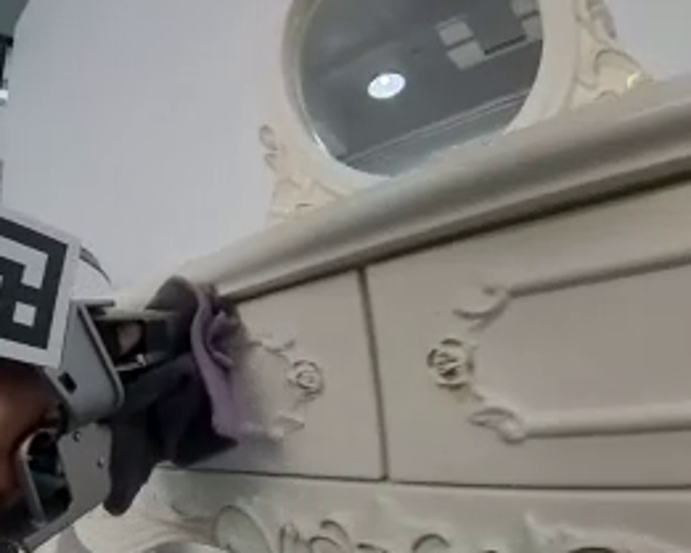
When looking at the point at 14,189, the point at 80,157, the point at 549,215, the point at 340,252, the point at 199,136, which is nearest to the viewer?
the point at 549,215

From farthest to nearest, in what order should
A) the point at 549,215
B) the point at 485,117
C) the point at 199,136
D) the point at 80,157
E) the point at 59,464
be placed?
the point at 80,157
the point at 199,136
the point at 485,117
the point at 549,215
the point at 59,464

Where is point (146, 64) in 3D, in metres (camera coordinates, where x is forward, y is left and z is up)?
(1.078, 0.534, 0.665)

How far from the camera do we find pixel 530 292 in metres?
0.187

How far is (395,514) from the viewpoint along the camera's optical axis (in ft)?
0.622

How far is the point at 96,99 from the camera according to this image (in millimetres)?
1228

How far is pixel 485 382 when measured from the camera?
188 mm

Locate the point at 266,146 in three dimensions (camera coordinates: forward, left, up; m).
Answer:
(0.778, 0.141, 0.253)

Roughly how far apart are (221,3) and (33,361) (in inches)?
43.97

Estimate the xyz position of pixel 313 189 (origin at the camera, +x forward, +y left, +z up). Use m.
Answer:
(0.715, 0.051, 0.150)

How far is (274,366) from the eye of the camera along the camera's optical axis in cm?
24.3

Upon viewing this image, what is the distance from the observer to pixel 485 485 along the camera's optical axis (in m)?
0.180

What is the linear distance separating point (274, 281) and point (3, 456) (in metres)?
0.179

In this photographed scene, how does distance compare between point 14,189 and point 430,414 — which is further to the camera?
point 14,189

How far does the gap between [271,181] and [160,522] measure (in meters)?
0.648

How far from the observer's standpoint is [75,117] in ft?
4.276

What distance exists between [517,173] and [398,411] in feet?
0.403

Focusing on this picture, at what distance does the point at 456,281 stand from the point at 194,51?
3.437 feet

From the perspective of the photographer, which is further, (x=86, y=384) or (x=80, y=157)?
(x=80, y=157)

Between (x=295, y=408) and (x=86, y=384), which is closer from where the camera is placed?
(x=86, y=384)

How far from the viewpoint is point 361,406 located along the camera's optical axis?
0.216 metres

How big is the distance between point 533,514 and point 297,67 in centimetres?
85.4

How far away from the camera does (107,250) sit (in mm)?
1060
